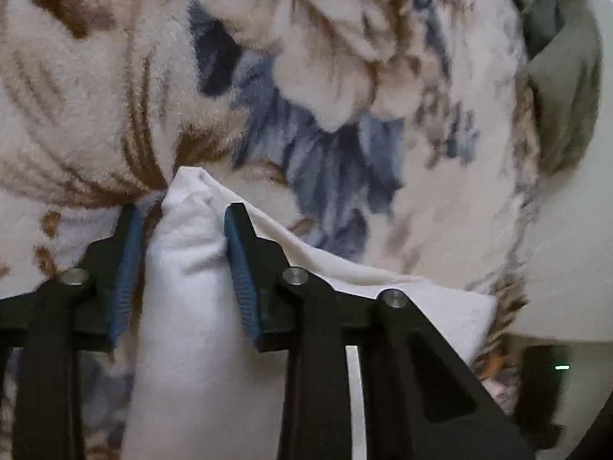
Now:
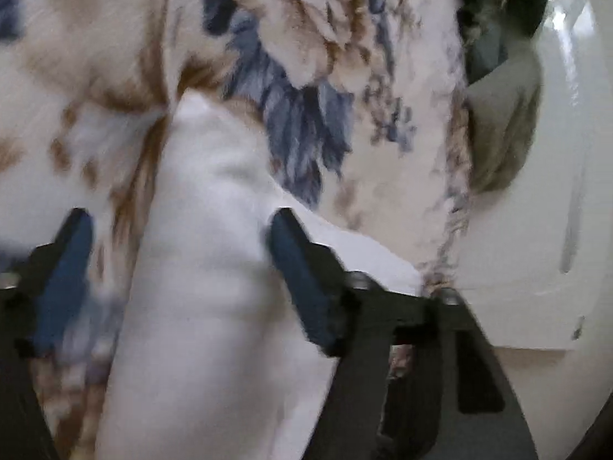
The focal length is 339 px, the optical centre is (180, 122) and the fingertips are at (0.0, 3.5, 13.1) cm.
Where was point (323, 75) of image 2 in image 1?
[365, 106]
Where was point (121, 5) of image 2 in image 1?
[91, 87]
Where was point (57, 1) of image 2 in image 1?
[16, 100]
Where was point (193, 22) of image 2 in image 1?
[185, 86]
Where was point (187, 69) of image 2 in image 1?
[183, 143]
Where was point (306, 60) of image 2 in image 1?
[341, 93]
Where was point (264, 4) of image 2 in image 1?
[280, 37]
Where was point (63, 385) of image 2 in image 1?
[86, 445]
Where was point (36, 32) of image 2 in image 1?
[0, 140]
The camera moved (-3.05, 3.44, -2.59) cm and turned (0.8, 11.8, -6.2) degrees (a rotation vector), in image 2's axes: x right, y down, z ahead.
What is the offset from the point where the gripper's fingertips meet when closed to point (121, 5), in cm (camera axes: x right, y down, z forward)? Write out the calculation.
Match in image 1: (91, 87)
Lens distortion: small
Corrected for the turn = (91, 87) rotated by (-0.8, -11.8, 6.2) degrees = (16, 75)
Parallax in x = 16 − 121 = -105 px
Pixels from centre = 16 − 180 = -164 px
Depth = (focal length × move right − pixels from centre × move ahead) ÷ parallax = (339 × (-3.05) − (-164) × (-2.59)) ÷ (-105) = (-1033.95 − 424.76) ÷ (-105) = -1458.71 ÷ (-105) = 13.9 cm
Right of the camera ≈ -2.5 cm
Down from the camera ≈ -5.1 cm
Offset = (right, down, depth) − fingertips = (-2.5, -5.1, 13.9) − (0.0, 3.5, 13.1) = (-2.5, -8.6, 0.8) cm
Is that point where the fingertips would close? no
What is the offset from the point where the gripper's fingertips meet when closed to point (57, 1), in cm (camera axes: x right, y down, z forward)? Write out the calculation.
Match in image 1: (16, 100)
Lens distortion: significant, but it mostly cancels in the depth
Corrected for the turn = (16, 100) rotated by (-0.8, -11.8, 6.2) degrees = (-77, 78)
Parallax in x = -77 − 57 = -134 px
Pixels from centre = -77 − 180 = -257 px
Depth = (focal length × move right − pixels from centre × move ahead) ÷ parallax = (339 × (-3.05) − (-257) × (-2.59)) ÷ (-134) = (-1033.95 − 665.63) ÷ (-134) = -1699.58 ÷ (-134) = 12.7 cm
Right of the camera ≈ -5.1 cm
Down from the camera ≈ -5.0 cm
Offset = (right, down, depth) − fingertips = (-5.1, -5.0, 12.7) − (0.0, 3.5, 13.1) = (-5.1, -8.5, -0.4) cm
Is that point where the fingertips would close? no
